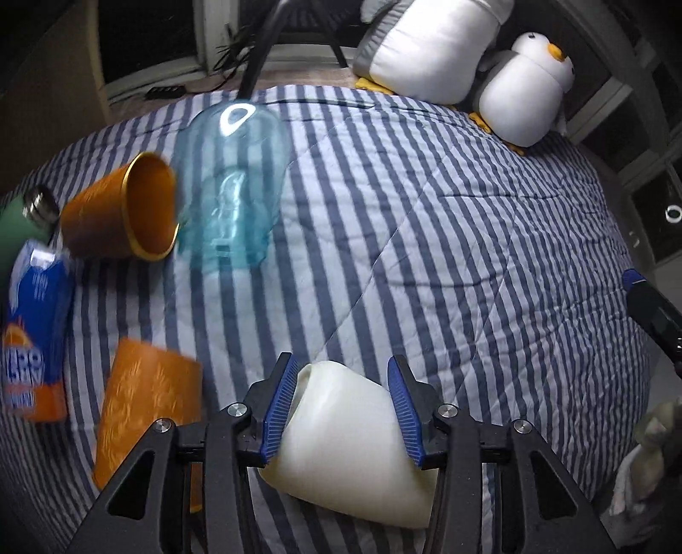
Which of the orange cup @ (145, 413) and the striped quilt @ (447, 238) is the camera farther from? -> the striped quilt
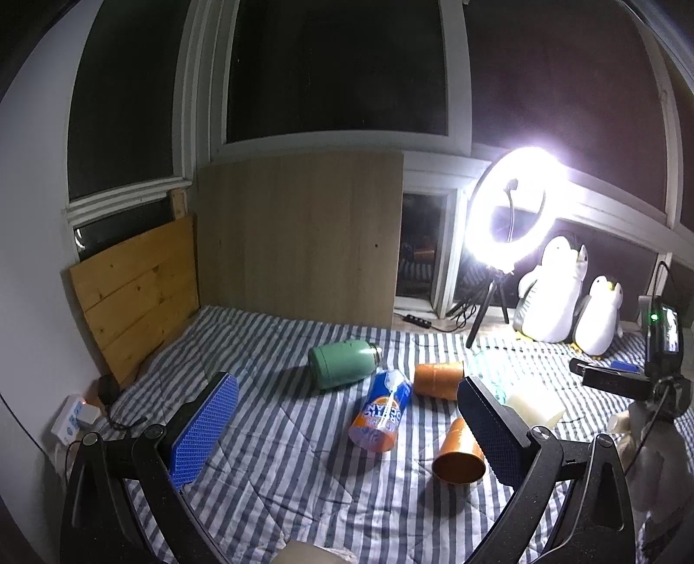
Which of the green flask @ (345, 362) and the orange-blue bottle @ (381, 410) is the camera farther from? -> the green flask
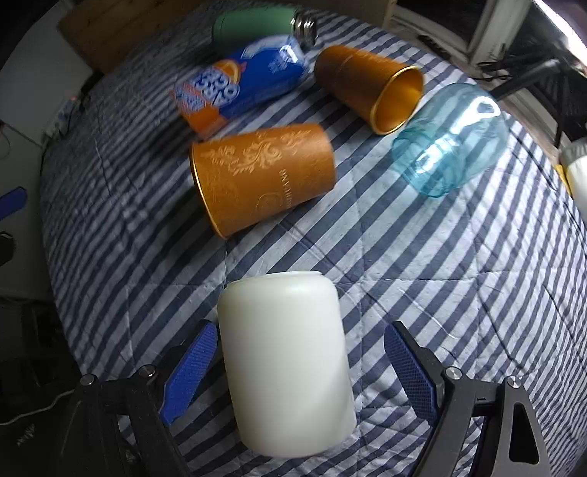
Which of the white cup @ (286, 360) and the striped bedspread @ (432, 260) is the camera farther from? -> the striped bedspread
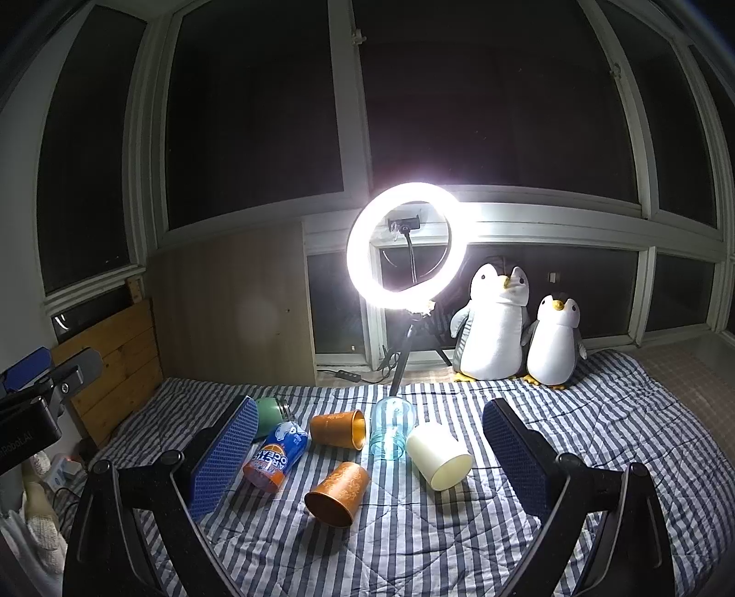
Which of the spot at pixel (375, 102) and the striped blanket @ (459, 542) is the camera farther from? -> the spot at pixel (375, 102)
